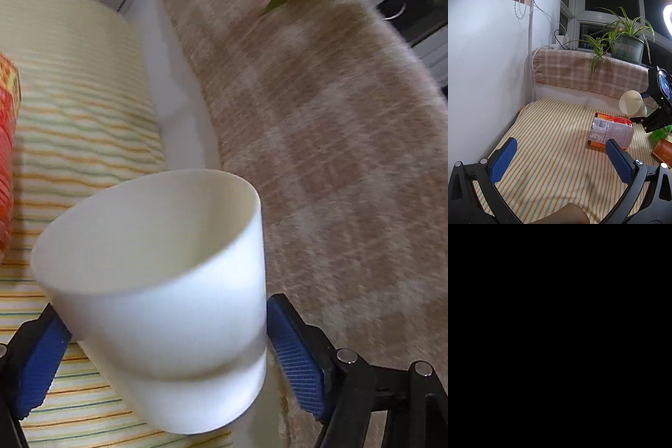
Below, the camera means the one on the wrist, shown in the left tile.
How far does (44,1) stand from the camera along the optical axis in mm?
197

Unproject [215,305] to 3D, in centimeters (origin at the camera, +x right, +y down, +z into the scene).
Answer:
(-0.2, 2.1, 7.4)

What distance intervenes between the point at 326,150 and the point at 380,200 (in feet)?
0.13

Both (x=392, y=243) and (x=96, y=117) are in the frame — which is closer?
(x=392, y=243)

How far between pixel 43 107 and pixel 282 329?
0.687 ft

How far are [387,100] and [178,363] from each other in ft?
0.48

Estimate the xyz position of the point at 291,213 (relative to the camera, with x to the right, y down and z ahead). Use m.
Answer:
(0.039, -0.006, 0.170)

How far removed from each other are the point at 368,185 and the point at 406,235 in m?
0.03

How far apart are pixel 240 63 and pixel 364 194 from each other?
0.12 metres

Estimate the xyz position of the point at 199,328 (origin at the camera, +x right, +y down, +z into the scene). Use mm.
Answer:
(-6, 27, 74)

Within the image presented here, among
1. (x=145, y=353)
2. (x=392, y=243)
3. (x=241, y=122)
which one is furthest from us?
(x=241, y=122)

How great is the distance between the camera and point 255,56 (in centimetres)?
17.9

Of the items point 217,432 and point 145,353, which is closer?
point 145,353

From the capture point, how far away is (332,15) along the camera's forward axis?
13.5cm

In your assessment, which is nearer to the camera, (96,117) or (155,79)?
(96,117)

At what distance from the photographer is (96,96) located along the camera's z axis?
0.700ft

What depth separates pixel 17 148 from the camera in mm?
156

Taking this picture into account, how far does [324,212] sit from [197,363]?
107 millimetres

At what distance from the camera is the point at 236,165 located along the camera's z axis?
0.648ft

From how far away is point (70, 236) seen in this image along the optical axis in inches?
3.51

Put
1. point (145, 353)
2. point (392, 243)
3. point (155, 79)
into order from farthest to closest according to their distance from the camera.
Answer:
1. point (155, 79)
2. point (392, 243)
3. point (145, 353)

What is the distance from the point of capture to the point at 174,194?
10.3 cm

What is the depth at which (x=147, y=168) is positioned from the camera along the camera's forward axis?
232mm
